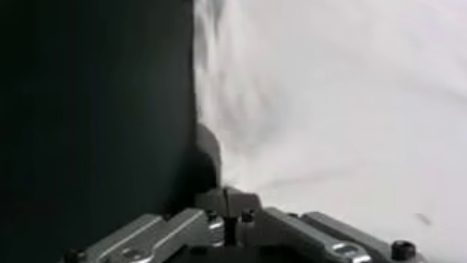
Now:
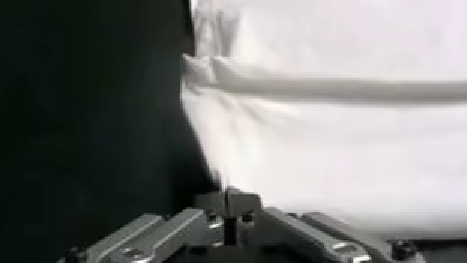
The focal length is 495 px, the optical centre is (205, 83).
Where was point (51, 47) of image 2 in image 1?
[32, 2]
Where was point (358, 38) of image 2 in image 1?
[289, 43]
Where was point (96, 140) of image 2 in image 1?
[64, 88]
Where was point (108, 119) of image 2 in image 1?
[76, 73]
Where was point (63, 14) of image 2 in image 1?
out of view
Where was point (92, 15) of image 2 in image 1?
out of view
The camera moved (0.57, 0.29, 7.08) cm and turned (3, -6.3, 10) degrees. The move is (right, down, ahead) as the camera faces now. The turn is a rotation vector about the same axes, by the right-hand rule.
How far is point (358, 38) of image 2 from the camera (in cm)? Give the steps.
Match in image 1: (289, 43)
Lens distortion: small
Corrected for the turn = (289, 43) rotated by (-3, 6.3, -10) degrees = (339, 49)
Parallax in x = 339 - 358 = -19 px
Pixels from centre = 339 - 205 = 134 px
Depth = (focal length · move right - pixels from centre · move ahead) / parallax = (495 · 0.57 - 134 · 7.08) / (-19) = (282.15 - 948.72) / (-19) = -666.57 / (-19) = 35.1 cm
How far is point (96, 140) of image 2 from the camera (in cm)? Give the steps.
Match in image 1: (64, 88)
Lens distortion: small
Corrected for the turn = (64, 88) rotated by (-3, 6.3, -10) degrees = (126, 133)
Parallax in x = 126 - 96 = 30 px
Pixels from centre = 126 - 205 = -79 px
Depth = (focal length · move right - pixels from centre · move ahead) / parallax = (495 · 0.57 - (-79) · 7.08) / 30 = (282.15 - (-559.32)) / 30 = 841.47 / 30 = 28.0 cm
